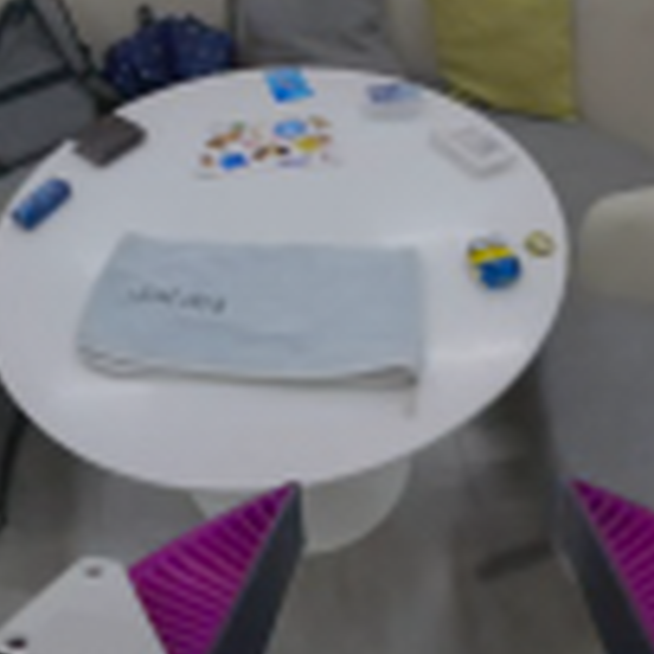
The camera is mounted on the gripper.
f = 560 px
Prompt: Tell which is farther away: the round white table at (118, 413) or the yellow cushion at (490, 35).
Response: the yellow cushion

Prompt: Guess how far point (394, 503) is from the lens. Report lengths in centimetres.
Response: approx. 120 centimetres

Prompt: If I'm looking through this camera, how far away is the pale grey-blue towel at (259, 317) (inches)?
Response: approx. 23 inches

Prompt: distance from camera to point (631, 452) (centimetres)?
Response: approx. 69 centimetres

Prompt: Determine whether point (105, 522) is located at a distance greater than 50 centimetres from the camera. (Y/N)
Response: Y

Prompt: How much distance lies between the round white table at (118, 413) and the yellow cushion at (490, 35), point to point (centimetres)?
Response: approx. 131 centimetres

